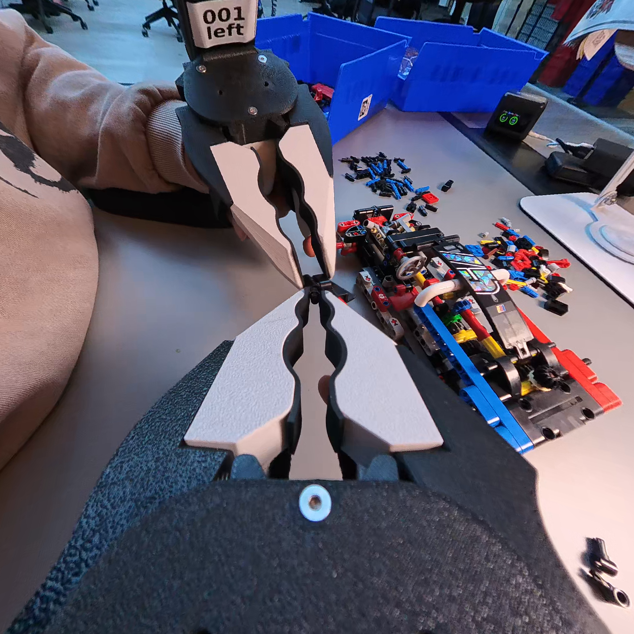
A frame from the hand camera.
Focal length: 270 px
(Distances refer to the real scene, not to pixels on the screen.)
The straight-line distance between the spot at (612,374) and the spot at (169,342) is 36.4 centimetres.
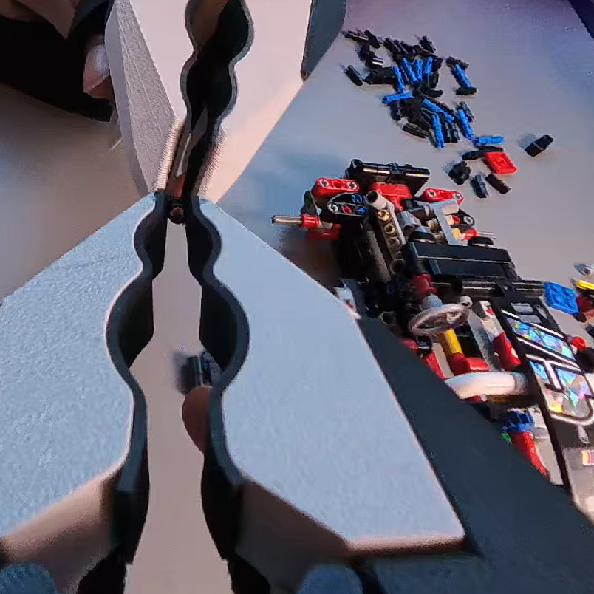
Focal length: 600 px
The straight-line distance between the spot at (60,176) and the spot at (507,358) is 21.1 centimetres.
